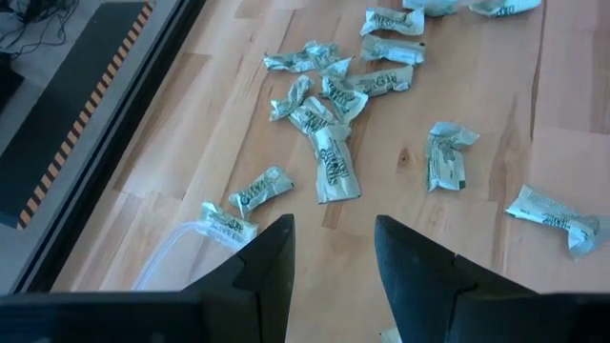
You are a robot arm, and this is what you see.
[INFO] the surface at column 243, row 180 depth (from camera): 26.9 cm
[INFO] distance camera to the surface at column 358, row 255: 22.0 cm
[INFO] the surface at column 32, row 17 range from camera: 221.7 cm
[INFO] the surface at column 27, row 130 distance to camera: 176.3 cm
[INFO] the surface at column 267, row 255 distance from viewpoint: 7.4 cm
[INFO] additional distance the surface at column 83, row 90 beyond the surface at column 300, row 142: 149.2 cm
[INFO] distance from the surface at column 83, row 90 to the surface at column 267, row 255: 217.8 cm
[INFO] distance from the surface at column 243, row 180 to the surface at column 32, row 17: 297.1 cm
